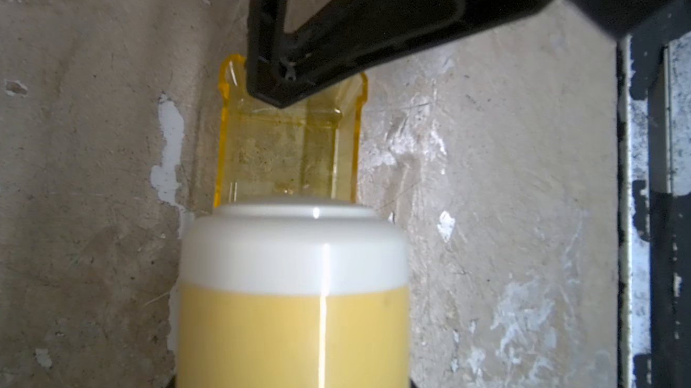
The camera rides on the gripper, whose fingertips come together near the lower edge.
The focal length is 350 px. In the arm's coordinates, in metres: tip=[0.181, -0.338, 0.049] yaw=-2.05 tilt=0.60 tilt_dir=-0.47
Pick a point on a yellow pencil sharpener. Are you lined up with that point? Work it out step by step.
Yellow pencil sharpener: at (292, 335)
Going straight down, the gripper lands at: (295, 336)
Offset right in the picture ≈ 0.000 m
Offset up in the picture ≈ 0.020 m
Picture right, in the arm's axes = (cos(yaw), sin(yaw)) = (cos(-2.05), sin(-2.05)) = (-0.461, -0.887)
Picture up, in the arm's axes = (-sin(yaw), cos(yaw)) = (0.887, -0.461)
Move = offset right · picture right + offset up · picture up = 0.000 · (-0.461, -0.887) + 0.020 · (0.887, -0.461) = (0.018, -0.009) m
Target = tip + move = (0.181, -0.338) + (0.018, -0.009) = (0.199, -0.347) m
Distance to move = √(0.018² + (-0.009)²) = 0.02012 m
Lined up (within 0.02 m)? 0.02012 ≥ 0.02, so no
